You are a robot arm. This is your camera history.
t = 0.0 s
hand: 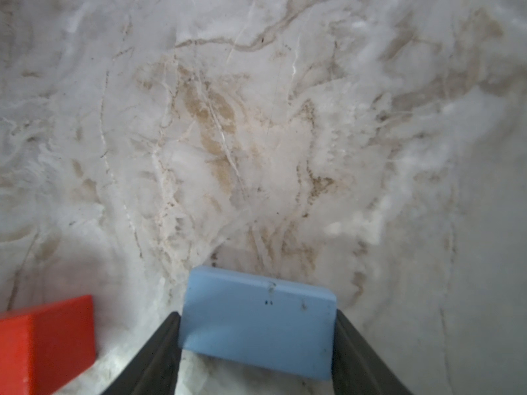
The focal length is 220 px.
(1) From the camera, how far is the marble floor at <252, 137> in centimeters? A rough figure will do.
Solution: Roughly 12 cm.
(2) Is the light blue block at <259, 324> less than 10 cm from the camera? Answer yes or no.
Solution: yes
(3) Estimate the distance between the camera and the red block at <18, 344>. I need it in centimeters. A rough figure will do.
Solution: About 8 cm from the camera.
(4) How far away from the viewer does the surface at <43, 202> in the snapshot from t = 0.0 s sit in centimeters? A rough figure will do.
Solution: Around 11 cm.
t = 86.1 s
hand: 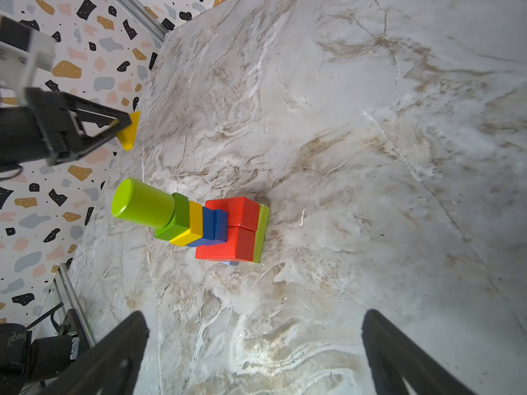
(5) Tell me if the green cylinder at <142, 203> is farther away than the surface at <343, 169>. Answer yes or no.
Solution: no
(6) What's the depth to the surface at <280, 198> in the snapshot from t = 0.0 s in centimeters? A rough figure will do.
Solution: Estimated at 11 cm.
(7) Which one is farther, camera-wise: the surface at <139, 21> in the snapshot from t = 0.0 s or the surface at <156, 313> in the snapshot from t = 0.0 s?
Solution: The surface at <139, 21> in the snapshot from t = 0.0 s is the farther one.
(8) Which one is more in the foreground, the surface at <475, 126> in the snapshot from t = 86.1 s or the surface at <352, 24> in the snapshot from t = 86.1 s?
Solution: Closer: the surface at <475, 126> in the snapshot from t = 86.1 s
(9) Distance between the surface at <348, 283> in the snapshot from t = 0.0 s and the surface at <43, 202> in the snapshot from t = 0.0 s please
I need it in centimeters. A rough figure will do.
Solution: About 16 cm.
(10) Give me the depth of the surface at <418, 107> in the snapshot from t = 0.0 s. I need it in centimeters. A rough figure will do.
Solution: About 12 cm.
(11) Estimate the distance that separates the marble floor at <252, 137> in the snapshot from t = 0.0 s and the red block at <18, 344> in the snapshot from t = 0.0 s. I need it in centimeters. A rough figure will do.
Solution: Best guess: 12 cm.
